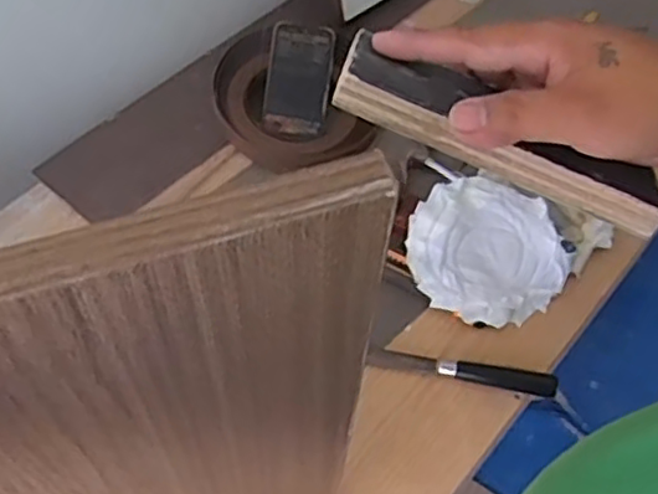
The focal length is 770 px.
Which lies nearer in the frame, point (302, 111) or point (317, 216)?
point (317, 216)

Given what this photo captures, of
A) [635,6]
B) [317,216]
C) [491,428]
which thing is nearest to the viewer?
[317,216]

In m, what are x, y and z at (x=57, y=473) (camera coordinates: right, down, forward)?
(-0.136, 0.114, 0.395)

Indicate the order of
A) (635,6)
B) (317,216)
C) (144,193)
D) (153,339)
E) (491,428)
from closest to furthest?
(317,216), (153,339), (491,428), (144,193), (635,6)

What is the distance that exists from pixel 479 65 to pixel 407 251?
20.86 inches

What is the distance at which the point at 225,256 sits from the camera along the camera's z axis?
0.285m

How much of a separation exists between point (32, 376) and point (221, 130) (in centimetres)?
70.7

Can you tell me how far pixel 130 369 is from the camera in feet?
1.093

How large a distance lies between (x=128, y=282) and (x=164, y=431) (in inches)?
6.05

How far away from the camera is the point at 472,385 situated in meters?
0.829

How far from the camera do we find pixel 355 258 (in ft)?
1.051

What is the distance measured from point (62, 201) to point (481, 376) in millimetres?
529

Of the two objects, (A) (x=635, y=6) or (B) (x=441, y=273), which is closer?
(B) (x=441, y=273)

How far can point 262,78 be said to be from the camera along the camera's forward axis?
1008mm

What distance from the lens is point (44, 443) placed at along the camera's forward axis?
1.192 feet

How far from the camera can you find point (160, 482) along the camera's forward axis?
1.513 feet

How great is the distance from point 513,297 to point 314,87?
382mm

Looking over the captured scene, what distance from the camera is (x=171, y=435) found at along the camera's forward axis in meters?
0.410

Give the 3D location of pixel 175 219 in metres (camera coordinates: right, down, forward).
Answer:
(-0.054, -0.010, 0.277)

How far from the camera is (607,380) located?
148.9 cm

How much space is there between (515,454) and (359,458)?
29.87 inches

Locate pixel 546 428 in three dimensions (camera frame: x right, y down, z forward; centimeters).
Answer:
(41.8, 34.7, 145.8)
